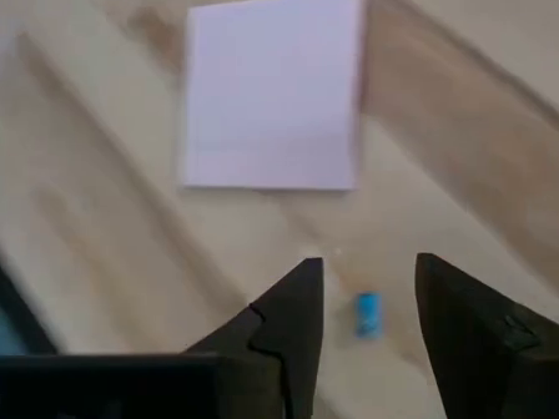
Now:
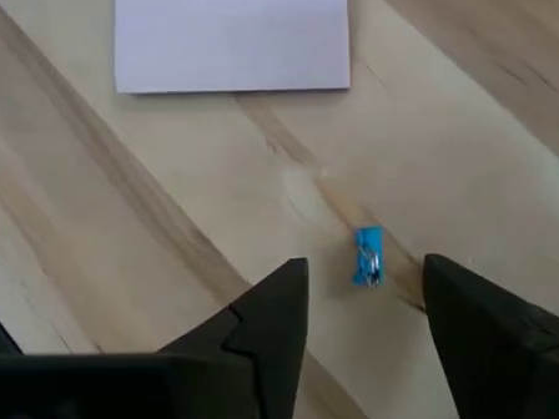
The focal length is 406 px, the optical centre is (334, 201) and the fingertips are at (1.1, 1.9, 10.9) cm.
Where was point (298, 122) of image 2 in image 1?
[315, 214]
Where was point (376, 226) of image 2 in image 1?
[373, 293]
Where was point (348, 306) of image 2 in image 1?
[352, 355]
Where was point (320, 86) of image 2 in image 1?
[329, 186]
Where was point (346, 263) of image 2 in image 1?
[350, 322]
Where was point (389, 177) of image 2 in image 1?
[383, 257]
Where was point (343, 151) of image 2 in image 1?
[348, 236]
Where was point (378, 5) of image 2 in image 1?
[378, 132]
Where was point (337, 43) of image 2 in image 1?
[344, 157]
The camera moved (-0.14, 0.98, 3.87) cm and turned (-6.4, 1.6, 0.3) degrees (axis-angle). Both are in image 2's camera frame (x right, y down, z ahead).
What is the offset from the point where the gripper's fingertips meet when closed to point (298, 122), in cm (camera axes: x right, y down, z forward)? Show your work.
Same point in image 1: (315, 214)
Lens distortion: small
With the camera's turn undone = (315, 214) rotated by (6.4, -1.6, -0.3) degrees = (303, 169)
Disparity in y = 169 − 122 = 47 px
Pixels from centre = 169 − 201 = -32 px
Depth = (focal length × move down − pixels from centre × move ahead) / disparity = (406 × 0.98 − (-32) × 3.87) / 47 = (397.88 − (-123.84)) / 47 = 521.72 / 47 = 11.1 cm
Right of the camera = (x − centre x) × depth / focal length = (298 − 334) × 11.1 / 406 = -1.0 cm
Down from the camera = (y − centre y) × depth / focal length = (122 − 201) × 11.1 / 406 = -2.2 cm
From the fingertips = (right, down, depth) − fingertips = (-1.0, -2.2, 11.1) − (1.1, 1.9, 10.9) = (-2.1, -4.1, 0.2) cm
Between the fingers? no
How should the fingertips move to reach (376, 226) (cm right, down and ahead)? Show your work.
Same point in image 1: (373, 293)
Lens distortion: small
With the camera's turn undone = (373, 293) rotated by (6.4, -1.6, -0.3) degrees = (361, 246)
Disparity in y = 246 − 226 = 20 px
Pixels from centre = 246 − 201 = 45 px
Depth = (focal length × move down − pixels from centre × move ahead) / disparity = (406 × 0.98 − 45 × 3.87) / 20 = (397.88 − 174.15) / 20 = 223.73 / 20 = 11.2 cm
Right of the camera = (x − centre x) × depth / focal length = (376 − 334) × 11.2 / 406 = 1.2 cm
Down from the camera = (y − centre y) × depth / focal length = (226 − 201) × 11.2 / 406 = 0.7 cm
From the fingertips = (right, down, depth) − fingertips = (1.2, 0.7, 11.2) − (1.1, 1.9, 10.9) = (0.1, -1.2, 0.3) cm
Between the fingers? maybe
